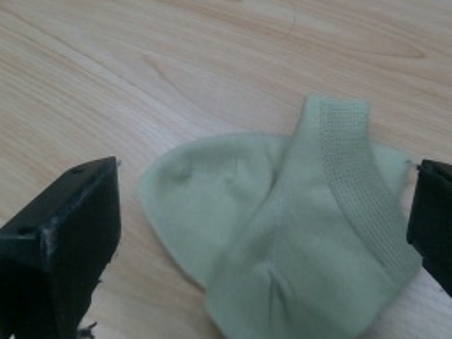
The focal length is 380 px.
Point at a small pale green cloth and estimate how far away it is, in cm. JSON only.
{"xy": [271, 209], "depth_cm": 14.8}
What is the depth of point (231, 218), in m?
0.15
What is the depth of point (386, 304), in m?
0.13
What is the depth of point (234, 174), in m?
0.16
